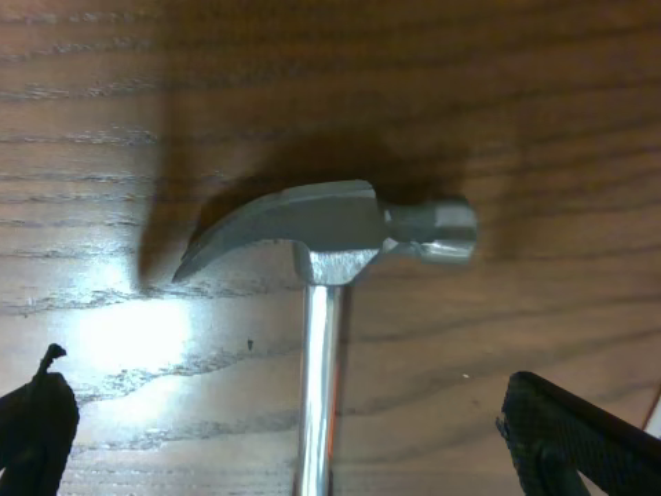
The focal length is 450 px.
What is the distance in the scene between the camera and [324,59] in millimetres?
97

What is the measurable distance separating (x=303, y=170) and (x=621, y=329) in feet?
0.325

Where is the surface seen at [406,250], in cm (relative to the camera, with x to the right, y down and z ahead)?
(1.7, 0.0, 10.1)

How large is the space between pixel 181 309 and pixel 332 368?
0.146ft

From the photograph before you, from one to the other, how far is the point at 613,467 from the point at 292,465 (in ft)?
0.316

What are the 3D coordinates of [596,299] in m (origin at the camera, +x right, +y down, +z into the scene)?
(0.071, 0.014, 0.127)

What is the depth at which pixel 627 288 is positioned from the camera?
0.414 feet

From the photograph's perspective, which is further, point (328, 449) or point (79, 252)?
point (328, 449)

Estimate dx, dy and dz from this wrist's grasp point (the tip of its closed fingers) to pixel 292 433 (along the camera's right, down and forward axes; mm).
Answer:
(-2, 22, 41)

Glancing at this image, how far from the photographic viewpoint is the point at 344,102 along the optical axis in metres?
0.101

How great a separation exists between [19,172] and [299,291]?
0.074 meters

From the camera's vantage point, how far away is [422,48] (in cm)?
9.9

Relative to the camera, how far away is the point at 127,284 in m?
0.112

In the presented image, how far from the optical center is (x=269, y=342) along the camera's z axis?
0.403ft

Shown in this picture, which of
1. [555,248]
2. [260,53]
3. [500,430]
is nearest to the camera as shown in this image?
[260,53]

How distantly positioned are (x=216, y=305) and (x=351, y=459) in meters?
0.068

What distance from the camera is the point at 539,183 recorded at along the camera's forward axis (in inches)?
4.44

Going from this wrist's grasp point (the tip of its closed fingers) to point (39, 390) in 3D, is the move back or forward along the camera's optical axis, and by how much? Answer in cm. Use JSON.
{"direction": "back", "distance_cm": 1.7}

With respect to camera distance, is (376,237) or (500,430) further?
(500,430)

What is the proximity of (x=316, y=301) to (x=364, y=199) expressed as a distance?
1.24 inches

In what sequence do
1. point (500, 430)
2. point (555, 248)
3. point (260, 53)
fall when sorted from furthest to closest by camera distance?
point (500, 430)
point (555, 248)
point (260, 53)

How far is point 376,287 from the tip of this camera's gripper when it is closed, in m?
0.041

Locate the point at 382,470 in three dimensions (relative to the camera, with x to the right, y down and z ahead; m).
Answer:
(0.016, 0.071, 0.144)

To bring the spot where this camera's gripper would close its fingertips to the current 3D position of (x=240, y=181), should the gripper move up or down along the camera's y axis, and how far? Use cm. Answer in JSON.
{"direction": "up", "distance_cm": 5.0}

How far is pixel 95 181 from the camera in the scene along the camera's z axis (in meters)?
0.101

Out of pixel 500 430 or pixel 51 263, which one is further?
pixel 500 430

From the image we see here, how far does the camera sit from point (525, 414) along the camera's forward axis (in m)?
0.091
